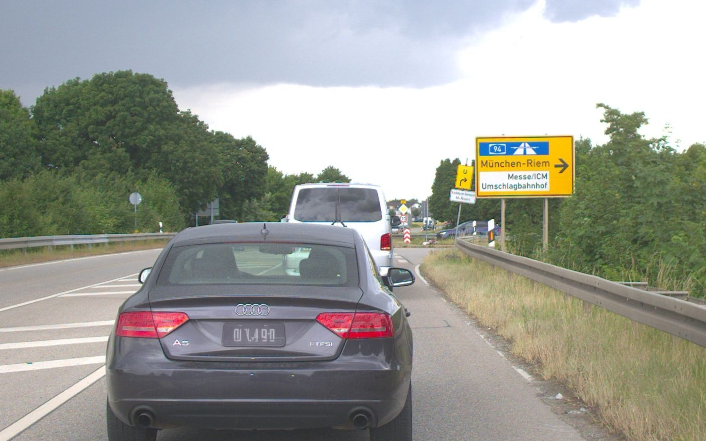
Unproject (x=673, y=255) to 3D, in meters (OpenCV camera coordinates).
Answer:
(5.06, 0.55, 24.41)

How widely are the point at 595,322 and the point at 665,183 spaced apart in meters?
7.64

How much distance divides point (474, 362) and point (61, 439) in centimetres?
601

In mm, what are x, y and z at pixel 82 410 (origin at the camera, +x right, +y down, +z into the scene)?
(-2016, 1410, 11549)

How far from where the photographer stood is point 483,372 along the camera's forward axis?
46.9ft

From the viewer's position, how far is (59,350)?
16195 mm

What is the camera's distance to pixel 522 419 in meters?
11.1

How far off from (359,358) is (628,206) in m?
20.4

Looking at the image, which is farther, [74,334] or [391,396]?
[74,334]

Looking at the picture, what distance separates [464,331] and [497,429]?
27.5 feet

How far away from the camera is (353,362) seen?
839 centimetres

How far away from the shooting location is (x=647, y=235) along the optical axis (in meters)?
26.3

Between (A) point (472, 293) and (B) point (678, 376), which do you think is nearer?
(B) point (678, 376)

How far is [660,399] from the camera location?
10.4m

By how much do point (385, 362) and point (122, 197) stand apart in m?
68.4

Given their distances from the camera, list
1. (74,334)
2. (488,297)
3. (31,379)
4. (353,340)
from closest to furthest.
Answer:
(353,340), (31,379), (74,334), (488,297)

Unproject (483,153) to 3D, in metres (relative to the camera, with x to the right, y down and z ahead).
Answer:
(3.16, -1.62, 37.59)

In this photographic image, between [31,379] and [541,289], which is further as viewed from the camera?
[541,289]

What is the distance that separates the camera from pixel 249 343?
27.6ft

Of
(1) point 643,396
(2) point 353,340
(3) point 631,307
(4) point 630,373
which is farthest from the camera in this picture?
(3) point 631,307

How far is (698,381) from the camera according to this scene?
37.2 feet

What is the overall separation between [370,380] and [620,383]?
4.08m

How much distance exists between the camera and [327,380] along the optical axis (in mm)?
8216
